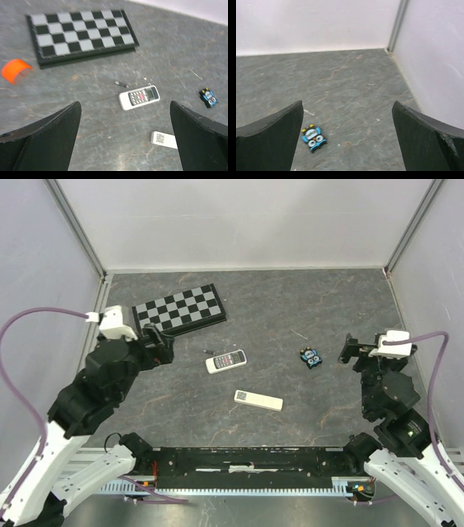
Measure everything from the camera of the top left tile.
Input: Quick one: depth of the battery near 120,84?
A: 49 cm B: 23 cm C: 108 cm D: 10 cm
Output: A
Input: The spot at 187,101 is how far from the camera?
A: 54 cm B: 81 cm
Output: A
Input: camera to the chessboard near 80,33 distance pls
A: 48 cm B: 100 cm
Output: A
Input: Compute the depth of the spot at 86,99 in camera coordinates.
A: 13 cm B: 25 cm C: 45 cm
Output: C
Input: Guess how far the spot at 92,57 is from the lens.
A: 78 cm B: 120 cm C: 32 cm D: 50 cm
Output: D
Input: distance camera the spot at 174,156
A: 46 cm B: 22 cm
Output: A
Input: delta depth the spot at 108,92 vs the spot at 54,161?
A: 38 cm B: 19 cm C: 9 cm
Output: A
Input: From this vantage point, how far off is the spot at 29,62?
A: 163 cm B: 45 cm C: 24 cm D: 86 cm
Output: B
